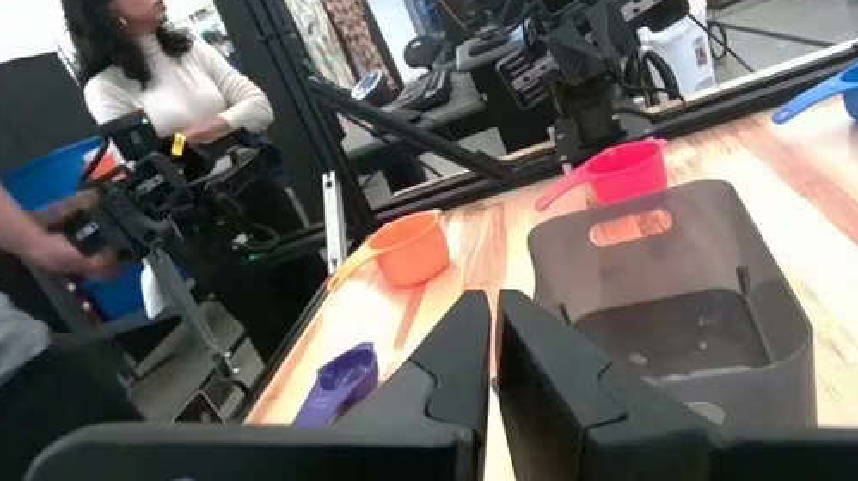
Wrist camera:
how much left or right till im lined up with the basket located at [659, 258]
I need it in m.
0.137 meters to the right
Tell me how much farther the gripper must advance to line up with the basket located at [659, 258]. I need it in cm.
25.3 centimeters
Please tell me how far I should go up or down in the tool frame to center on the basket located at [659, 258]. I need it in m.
0.102 meters down
